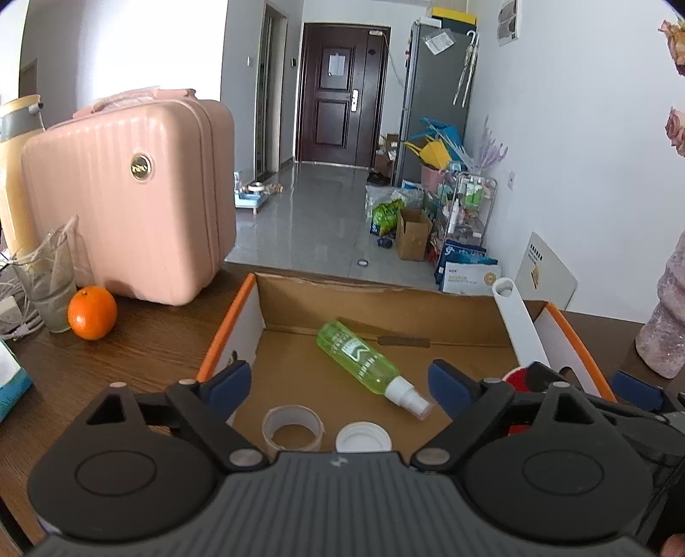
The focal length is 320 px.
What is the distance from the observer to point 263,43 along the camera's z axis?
258.7cm

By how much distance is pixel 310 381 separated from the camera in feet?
0.95

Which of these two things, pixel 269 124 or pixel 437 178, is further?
pixel 269 124

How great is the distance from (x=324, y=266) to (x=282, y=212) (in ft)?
3.21

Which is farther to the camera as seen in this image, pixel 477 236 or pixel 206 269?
pixel 477 236

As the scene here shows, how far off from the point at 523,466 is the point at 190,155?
0.33 metres

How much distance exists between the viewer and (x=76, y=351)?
269 millimetres

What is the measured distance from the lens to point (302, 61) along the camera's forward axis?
3648 millimetres

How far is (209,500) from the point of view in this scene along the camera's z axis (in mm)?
44

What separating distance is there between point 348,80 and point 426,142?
2.21m

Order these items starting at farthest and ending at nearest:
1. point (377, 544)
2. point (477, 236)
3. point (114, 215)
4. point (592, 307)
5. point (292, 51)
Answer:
point (292, 51) > point (477, 236) > point (592, 307) > point (114, 215) > point (377, 544)

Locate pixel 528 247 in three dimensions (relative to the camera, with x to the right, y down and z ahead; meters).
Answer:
(0.827, -0.170, 1.236)

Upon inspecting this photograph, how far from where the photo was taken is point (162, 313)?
1.135ft

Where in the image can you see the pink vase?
(668, 326)

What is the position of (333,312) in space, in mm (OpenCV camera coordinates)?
(-8, 28, 329)

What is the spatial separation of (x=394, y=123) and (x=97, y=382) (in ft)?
14.83

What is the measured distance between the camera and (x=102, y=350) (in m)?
0.28

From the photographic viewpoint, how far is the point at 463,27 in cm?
195.0

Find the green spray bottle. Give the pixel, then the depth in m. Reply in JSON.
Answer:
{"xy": [364, 360], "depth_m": 0.279}
